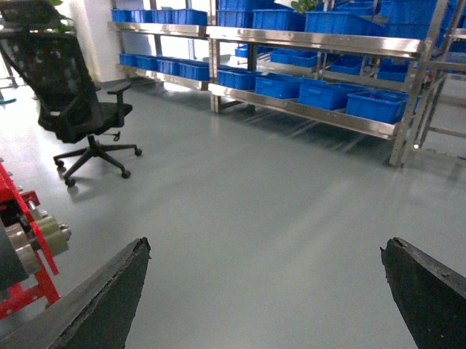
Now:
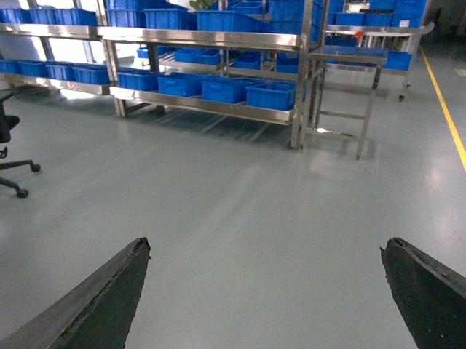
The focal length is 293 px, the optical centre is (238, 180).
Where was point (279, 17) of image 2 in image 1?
[397, 20]
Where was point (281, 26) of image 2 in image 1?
[398, 29]
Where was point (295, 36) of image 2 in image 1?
[416, 41]
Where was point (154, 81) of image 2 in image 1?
[252, 81]
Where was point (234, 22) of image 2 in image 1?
[345, 25]
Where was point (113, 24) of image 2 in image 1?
[222, 24]
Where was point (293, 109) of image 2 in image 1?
[399, 123]
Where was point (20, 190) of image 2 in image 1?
[124, 171]
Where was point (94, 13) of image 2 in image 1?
[205, 13]
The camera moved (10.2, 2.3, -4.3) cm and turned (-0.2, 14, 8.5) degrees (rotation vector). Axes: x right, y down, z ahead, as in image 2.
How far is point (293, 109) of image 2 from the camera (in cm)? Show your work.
Match in image 1: (399, 123)
Lens distortion: small
Without the rotation = (399, 123) rotated by (0.2, -14, -8.5) degrees = (307, 111)
Disparity in x = 307 - 293 = 14 px
Pixels from centre = 307 - 238 = 69 px
Depth = (focal length * move right - pixels from centre * move ahead) / disparity = (293 * 10.2 - 69 * (-4.3)) / 14 = (2988.6 - (-296.7)) / 14 = 3285.3 / 14 = 234.7 cm
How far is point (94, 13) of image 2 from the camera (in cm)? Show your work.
Match in image 1: (205, 13)
Lens distortion: small
Without the rotation = (205, 13) rotated by (0.2, -14, -8.5) degrees = (102, 12)
Disparity in x = 102 - 94 = 8 px, too small to triangulate
Estimated depth ~ 281.5 cm
